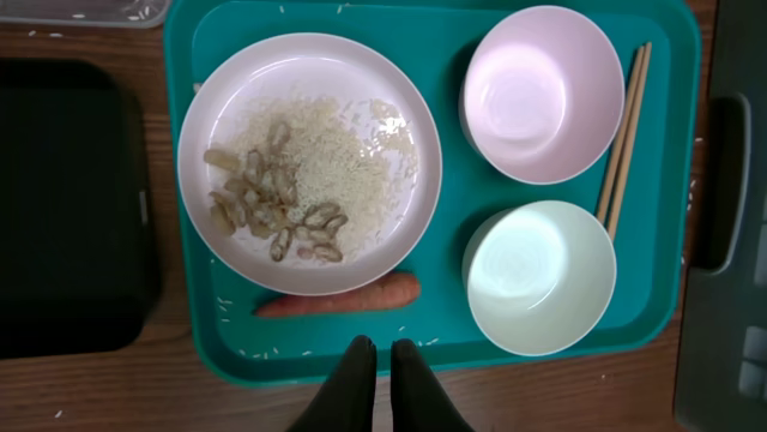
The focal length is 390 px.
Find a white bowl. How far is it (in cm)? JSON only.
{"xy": [539, 257], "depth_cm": 33.5}
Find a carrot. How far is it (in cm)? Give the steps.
Position in the image: (390, 293)
Endpoints: (267, 317), (418, 285)
Size in pixels = √((418 - 267)² + (317 - 285)²) = 154 px
Physical size ≈ 11.9 cm
Depth = focal length × physical size / size in pixels = 390 × 11.9 / 154 = 30.1 cm
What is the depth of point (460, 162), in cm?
31.3
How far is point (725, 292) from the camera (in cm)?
33.5
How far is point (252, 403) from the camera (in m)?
0.322
